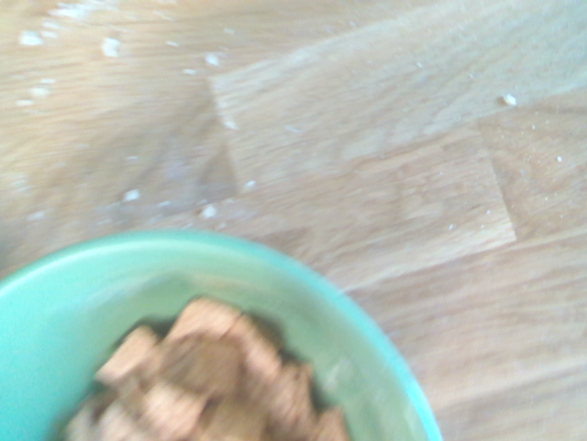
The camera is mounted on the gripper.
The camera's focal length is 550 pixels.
Compute the depth of the surface at (187, 110) in camera coordinates. I need it in millimeters. Leave out the unit. 229
What's the depth to the surface at (489, 273) (millimeters)? Leave out the unit. 211
What distance is the surface at (439, 378) from the camera at (millimeters)? Leave out the unit. 210
Give me the range from the camera to the surface at (233, 138). I need it in millimeters. Leave out the unit. 226
camera to the surface at (127, 183) distance pls
I need it in millimeters. Leave out the unit. 228
At what distance from the camera does the surface at (374, 283) appear (millimeters)? Leave out the unit. 215
How far does the camera sit from the surface at (467, 301) (millimeters)? Leave out the unit. 211
Could you tell me how far apart the surface at (439, 378) and the surface at (374, 283) really are (millimeters)? Leave out the unit. 42
